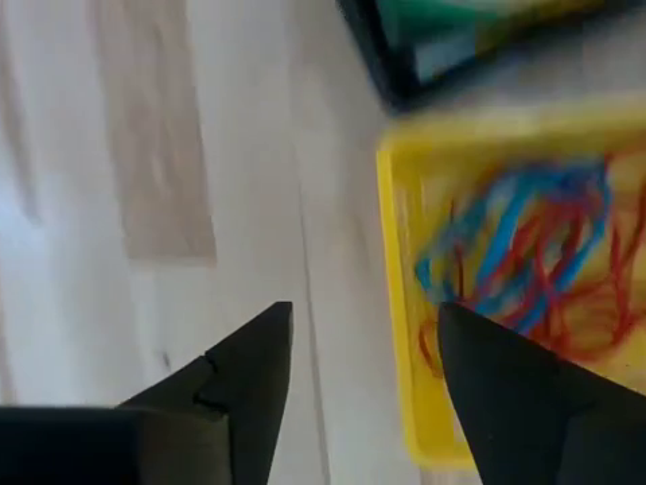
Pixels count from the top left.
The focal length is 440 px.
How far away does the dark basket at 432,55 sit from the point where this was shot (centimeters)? 15.8 centimeters
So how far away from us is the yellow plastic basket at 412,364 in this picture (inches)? 6.1 inches
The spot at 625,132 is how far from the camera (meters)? 0.155 meters
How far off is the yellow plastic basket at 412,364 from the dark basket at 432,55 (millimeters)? 111 millimeters
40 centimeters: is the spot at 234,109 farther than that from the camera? No
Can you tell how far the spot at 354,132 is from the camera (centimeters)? 19.4 centimeters
